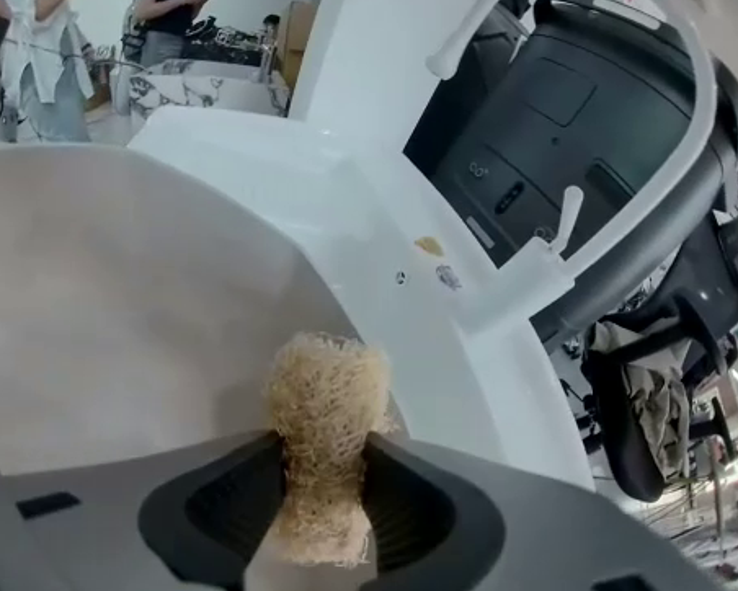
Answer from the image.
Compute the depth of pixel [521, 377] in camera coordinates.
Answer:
Roughly 0.25 meters.
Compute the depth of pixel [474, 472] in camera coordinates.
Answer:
Roughly 0.07 meters.
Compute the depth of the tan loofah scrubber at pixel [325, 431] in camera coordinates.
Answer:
Roughly 0.09 meters.
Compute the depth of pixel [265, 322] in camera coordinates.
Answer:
Roughly 0.15 meters.
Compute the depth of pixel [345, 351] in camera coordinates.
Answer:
Roughly 0.10 meters.
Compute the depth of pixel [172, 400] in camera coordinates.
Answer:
Roughly 0.11 meters.
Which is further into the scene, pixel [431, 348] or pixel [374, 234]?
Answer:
Pixel [374, 234].
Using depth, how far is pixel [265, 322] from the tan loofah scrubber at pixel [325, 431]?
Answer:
Roughly 0.09 meters.
